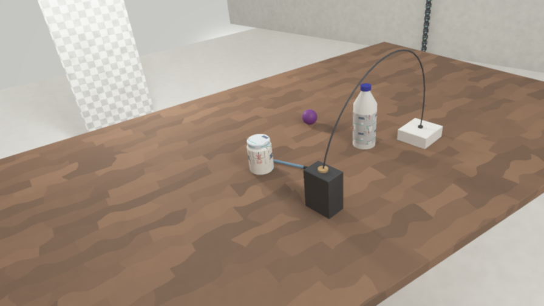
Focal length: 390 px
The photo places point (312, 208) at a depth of 94 cm.
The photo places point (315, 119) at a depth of 130 cm.
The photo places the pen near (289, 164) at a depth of 112 cm.
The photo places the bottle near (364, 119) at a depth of 111 cm.
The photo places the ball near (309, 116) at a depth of 129 cm.
